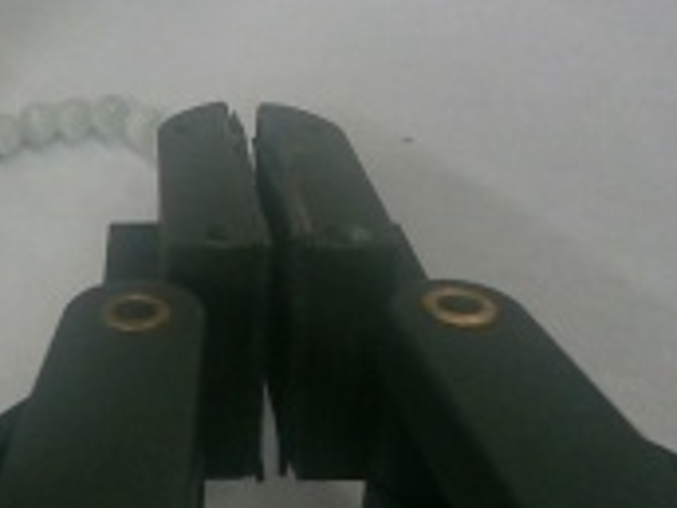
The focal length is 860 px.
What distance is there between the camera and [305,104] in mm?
124

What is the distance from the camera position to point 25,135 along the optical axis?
4.83 inches

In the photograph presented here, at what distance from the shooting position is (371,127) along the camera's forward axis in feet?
0.400

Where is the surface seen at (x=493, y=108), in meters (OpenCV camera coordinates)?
(0.021, -0.020, 0.122)

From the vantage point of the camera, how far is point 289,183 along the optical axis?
87 millimetres

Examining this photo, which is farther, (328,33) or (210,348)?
(328,33)

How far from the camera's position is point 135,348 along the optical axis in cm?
6.7

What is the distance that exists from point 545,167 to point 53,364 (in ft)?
0.248

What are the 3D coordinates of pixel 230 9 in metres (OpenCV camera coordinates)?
(-0.017, -0.038, 0.131)

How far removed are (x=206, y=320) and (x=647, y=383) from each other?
2.20 inches

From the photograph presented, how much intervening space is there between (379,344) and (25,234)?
2.52 inches

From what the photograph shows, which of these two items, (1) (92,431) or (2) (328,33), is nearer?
(1) (92,431)

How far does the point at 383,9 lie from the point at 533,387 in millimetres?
79

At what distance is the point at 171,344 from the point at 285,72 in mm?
68

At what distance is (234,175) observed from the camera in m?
0.089

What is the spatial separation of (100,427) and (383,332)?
27mm

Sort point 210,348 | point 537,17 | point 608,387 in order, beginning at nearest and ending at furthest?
point 210,348 < point 608,387 < point 537,17

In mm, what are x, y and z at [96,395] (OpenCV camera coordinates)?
(-18, 10, 61)

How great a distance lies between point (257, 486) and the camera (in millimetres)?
103

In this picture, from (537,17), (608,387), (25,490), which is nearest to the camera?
(25,490)

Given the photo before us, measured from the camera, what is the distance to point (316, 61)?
0.415 feet

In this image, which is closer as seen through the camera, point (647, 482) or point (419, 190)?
point (647, 482)

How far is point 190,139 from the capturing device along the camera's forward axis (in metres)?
0.096
